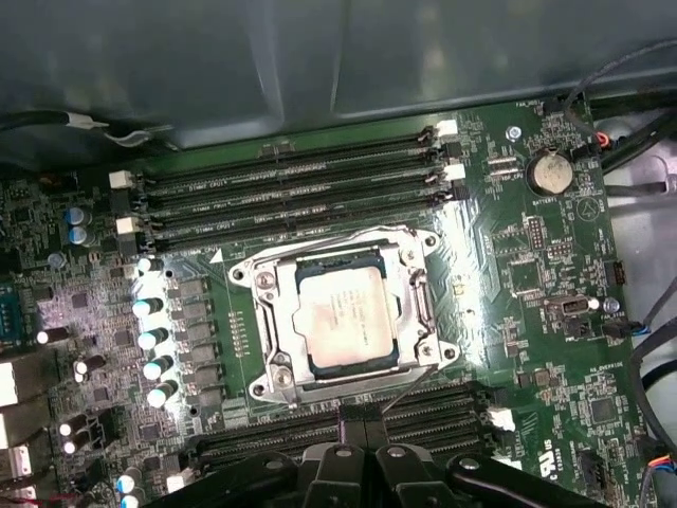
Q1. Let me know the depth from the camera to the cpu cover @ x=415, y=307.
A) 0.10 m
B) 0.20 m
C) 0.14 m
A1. B

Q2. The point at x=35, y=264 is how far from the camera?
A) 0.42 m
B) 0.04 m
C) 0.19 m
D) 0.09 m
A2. C

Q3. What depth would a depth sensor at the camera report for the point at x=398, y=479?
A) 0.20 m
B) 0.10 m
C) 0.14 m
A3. B

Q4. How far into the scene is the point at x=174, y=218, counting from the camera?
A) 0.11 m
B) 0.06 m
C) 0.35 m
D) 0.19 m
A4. D

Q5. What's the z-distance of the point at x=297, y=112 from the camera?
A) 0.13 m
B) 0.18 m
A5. B

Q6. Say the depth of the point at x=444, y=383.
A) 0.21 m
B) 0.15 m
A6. A

